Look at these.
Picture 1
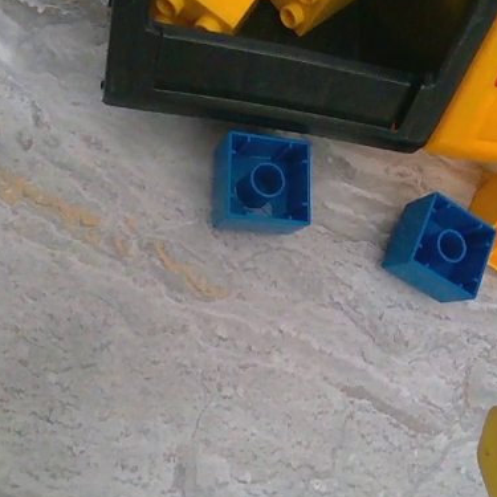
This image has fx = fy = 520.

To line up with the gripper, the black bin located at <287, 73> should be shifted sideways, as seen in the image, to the left.
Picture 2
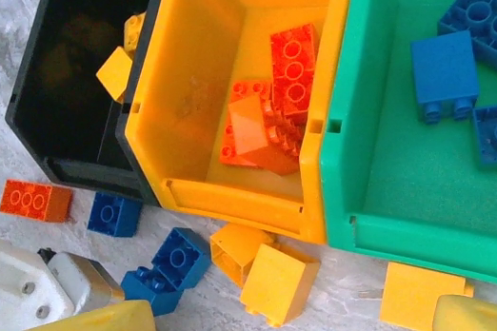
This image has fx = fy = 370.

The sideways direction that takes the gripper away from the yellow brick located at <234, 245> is right.
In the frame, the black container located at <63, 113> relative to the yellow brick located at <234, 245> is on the left.
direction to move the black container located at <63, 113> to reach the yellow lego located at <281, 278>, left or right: right
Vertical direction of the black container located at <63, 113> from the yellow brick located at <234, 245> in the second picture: up
